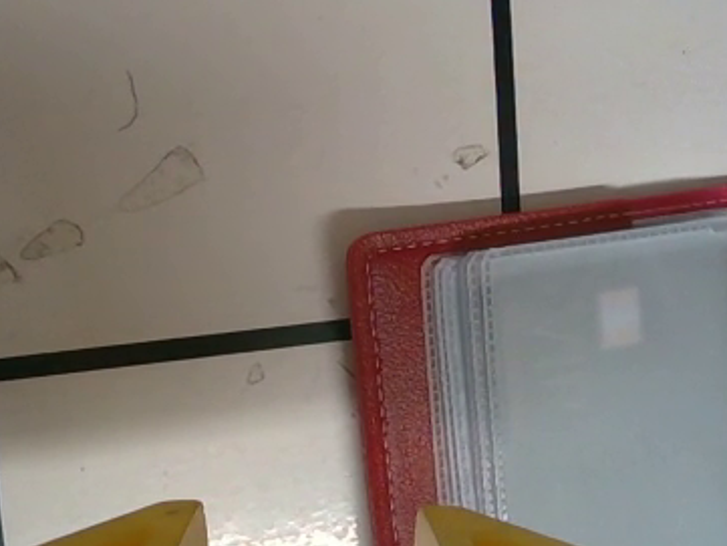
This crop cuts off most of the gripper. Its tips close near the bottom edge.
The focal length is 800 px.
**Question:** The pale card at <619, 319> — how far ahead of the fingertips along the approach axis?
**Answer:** 2.4 in

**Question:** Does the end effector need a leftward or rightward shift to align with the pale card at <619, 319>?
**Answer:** right

